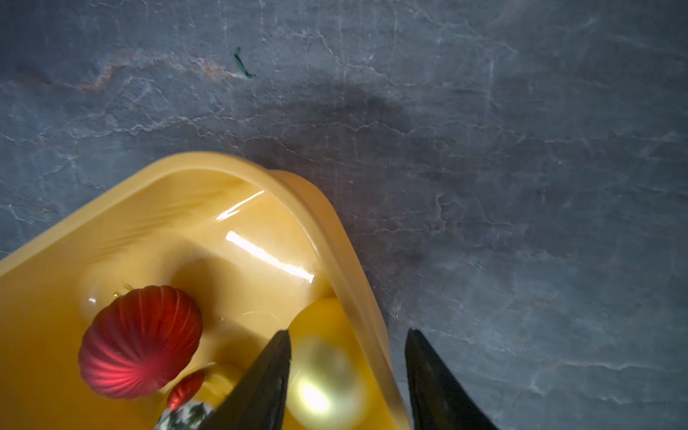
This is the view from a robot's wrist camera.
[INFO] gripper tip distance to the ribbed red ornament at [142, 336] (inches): 4.6
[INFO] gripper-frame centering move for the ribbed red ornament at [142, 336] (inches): 4.4 to the left / 1.1 down
